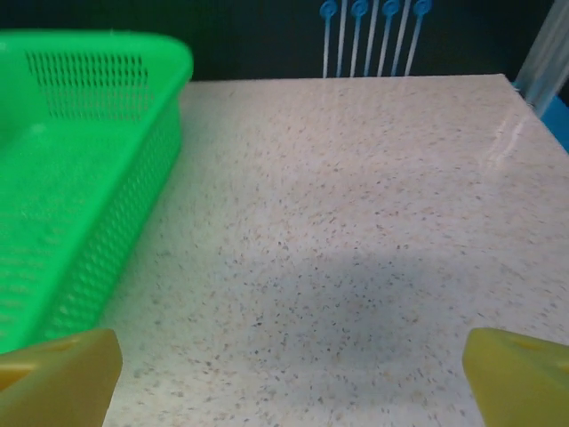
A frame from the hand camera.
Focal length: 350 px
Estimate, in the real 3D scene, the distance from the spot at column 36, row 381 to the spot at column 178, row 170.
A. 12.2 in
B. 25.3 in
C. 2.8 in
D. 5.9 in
A
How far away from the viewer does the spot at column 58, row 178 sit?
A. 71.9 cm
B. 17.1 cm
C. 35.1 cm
C
